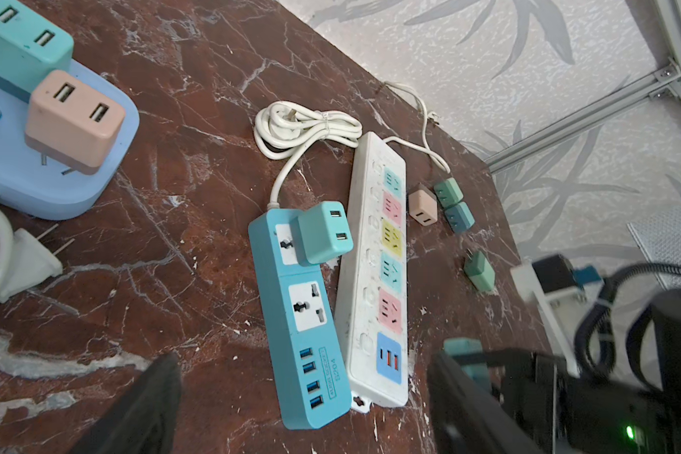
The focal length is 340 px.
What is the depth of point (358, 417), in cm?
30.6
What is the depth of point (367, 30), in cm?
60.3
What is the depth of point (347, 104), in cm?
52.6
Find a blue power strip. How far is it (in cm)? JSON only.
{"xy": [313, 389], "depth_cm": 25.6}
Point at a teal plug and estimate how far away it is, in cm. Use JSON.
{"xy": [21, 47], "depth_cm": 17.7}
